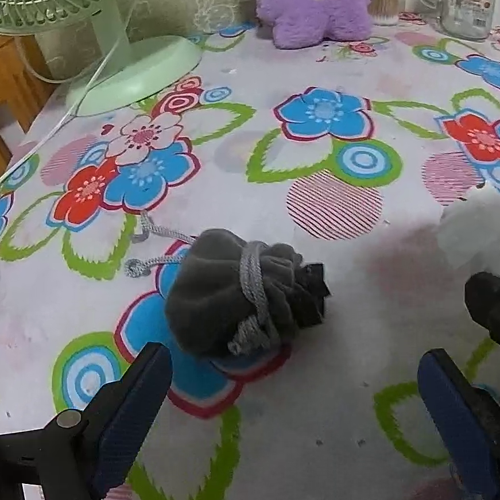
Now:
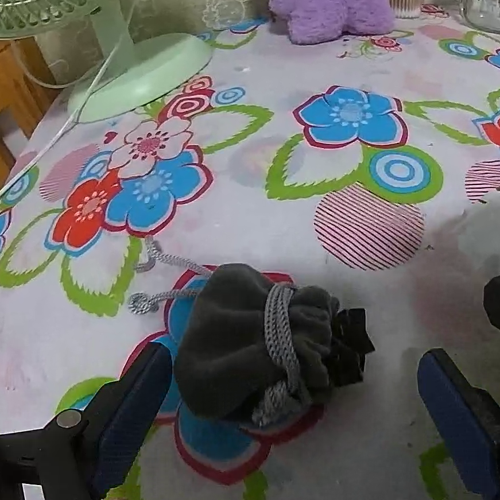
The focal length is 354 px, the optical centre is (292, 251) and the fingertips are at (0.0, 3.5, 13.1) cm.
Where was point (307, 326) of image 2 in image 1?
[274, 271]
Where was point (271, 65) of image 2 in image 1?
[256, 67]
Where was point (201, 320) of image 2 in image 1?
[189, 270]
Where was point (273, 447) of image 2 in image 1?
[247, 385]
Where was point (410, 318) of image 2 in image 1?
[366, 279]
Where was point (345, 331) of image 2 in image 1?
[307, 281]
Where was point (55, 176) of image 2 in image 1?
[55, 163]
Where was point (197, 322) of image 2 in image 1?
[185, 272]
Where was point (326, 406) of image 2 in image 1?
[292, 346]
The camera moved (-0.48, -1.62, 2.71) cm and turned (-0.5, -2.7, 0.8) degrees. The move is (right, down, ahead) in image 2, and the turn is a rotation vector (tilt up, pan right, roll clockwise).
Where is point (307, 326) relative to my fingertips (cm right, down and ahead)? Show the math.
Same point in image 1: (274, 271)
Lens distortion: small
With the camera's turn undone = (274, 271) rotated by (0.5, 2.7, -0.8) degrees = (291, 268)
Parallax in y = 268 - 326 = -58 px
Pixels from centre = 268 - 251 = 17 px
Depth = (focal length × move down - pixels from centre × move ahead) / parallax = (354 × (-1.62) - 17 × 2.71) / (-58) = (-573.48 - 46.07) / (-58) = -619.55 / (-58) = 10.7 cm
Right of the camera = (x - centre x) × depth / focal length = (307 - 292) × 10.7 / 354 = 0.5 cm
Down from the camera = (y - centre y) × depth / focal length = (326 - 251) × 10.7 / 354 = 2.3 cm
From the fingertips = (right, down, depth) - fingertips = (0.5, 2.3, 10.7) - (0.0, 3.5, 13.1) = (0.5, -1.2, -2.4) cm
Between the fingers? maybe
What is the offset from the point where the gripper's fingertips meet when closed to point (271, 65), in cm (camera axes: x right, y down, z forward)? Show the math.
Same point in image 1: (256, 67)
Lens distortion: too large to triangulate
Depth by eye ≈ 29.2 cm
Right of the camera ≈ -1.9 cm
Down from the camera ≈ -17.1 cm
From the fingertips = (right, down, depth) - fingertips = (-1.9, -17.1, 29.2) - (0.0, 3.5, 13.1) = (-1.9, -20.6, 16.1) cm
Between the fingers? no
